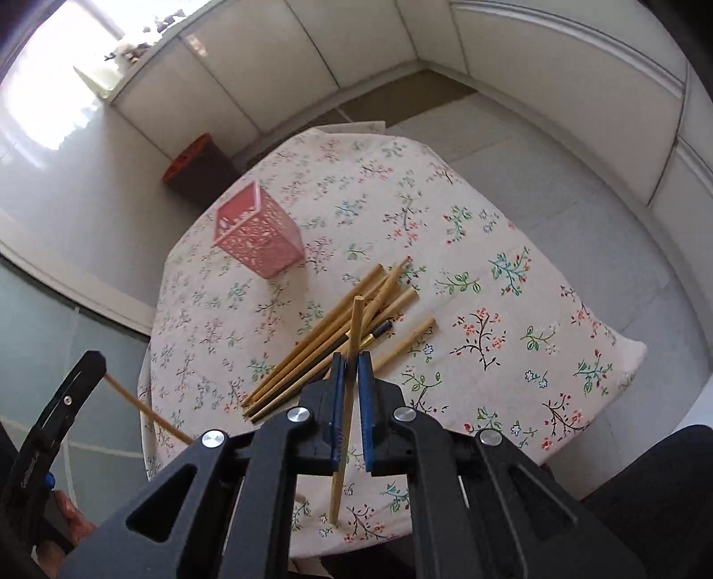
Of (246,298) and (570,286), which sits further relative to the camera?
(246,298)

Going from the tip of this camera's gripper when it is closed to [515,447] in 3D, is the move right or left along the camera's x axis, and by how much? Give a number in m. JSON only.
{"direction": "right", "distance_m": 0.044}

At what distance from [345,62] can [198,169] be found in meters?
0.749

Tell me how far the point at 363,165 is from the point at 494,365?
0.332 metres

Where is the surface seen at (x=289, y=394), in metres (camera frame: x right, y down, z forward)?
(-0.067, 0.107, 0.279)

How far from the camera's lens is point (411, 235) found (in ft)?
0.989

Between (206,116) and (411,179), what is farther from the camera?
(206,116)

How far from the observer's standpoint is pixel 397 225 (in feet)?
1.033

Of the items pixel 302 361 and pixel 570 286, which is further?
pixel 302 361

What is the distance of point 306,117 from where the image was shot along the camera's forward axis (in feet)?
3.457

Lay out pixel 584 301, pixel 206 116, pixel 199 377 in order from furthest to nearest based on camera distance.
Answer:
1. pixel 206 116
2. pixel 584 301
3. pixel 199 377

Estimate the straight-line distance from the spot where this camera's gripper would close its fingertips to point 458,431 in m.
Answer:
0.141

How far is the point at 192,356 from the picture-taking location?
376 mm

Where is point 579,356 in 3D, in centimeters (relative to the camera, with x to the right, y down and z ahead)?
(20.3, 5.5, 17.8)

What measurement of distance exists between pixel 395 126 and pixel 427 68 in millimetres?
552

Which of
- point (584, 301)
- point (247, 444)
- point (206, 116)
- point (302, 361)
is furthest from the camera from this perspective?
point (206, 116)

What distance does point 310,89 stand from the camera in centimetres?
93.0

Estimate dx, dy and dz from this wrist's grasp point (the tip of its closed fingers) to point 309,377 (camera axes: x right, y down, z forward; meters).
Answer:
(-0.045, 0.050, 0.148)

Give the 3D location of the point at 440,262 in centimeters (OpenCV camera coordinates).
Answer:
(9.2, -3.3, 27.4)

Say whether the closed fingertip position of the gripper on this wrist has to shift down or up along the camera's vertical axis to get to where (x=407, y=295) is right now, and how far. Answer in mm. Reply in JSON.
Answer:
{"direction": "up", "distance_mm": 36}

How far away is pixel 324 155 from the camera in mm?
440

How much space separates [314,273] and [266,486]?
0.295 m

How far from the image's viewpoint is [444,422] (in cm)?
21.0

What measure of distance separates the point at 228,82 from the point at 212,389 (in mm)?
1119

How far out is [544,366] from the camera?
19.1 cm

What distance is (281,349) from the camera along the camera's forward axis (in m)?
0.312

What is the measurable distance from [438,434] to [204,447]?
67 mm
